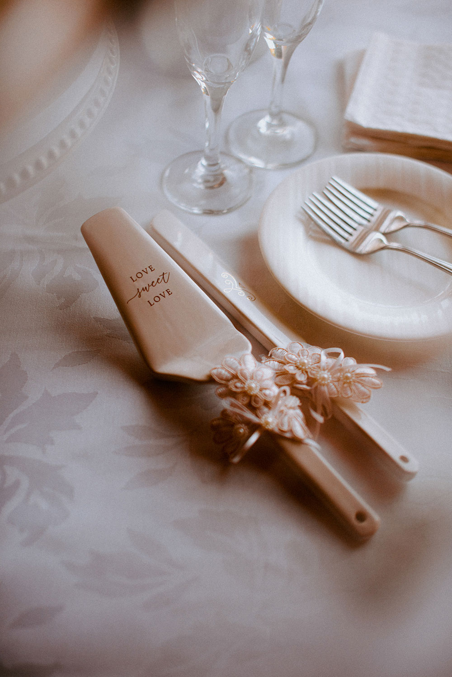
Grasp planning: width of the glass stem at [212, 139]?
1.0 cm.
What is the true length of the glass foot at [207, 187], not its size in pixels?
6.9 cm.
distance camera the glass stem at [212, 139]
39.3 cm.
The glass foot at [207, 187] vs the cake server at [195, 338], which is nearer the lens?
The cake server.
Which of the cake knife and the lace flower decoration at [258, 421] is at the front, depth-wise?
The lace flower decoration.
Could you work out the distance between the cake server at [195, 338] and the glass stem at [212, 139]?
17.9 cm.
